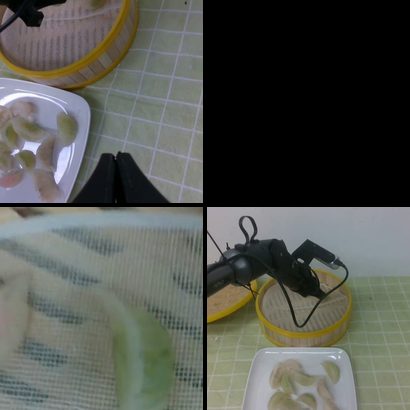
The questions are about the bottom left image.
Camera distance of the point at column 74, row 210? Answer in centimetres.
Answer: 20.7cm
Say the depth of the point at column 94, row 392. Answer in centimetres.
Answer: 18.6cm
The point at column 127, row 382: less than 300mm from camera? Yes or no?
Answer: yes
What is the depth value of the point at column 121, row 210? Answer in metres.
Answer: 0.204m
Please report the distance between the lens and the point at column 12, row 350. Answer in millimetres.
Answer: 193mm
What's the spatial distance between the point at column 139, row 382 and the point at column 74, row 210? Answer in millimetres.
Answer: 65mm
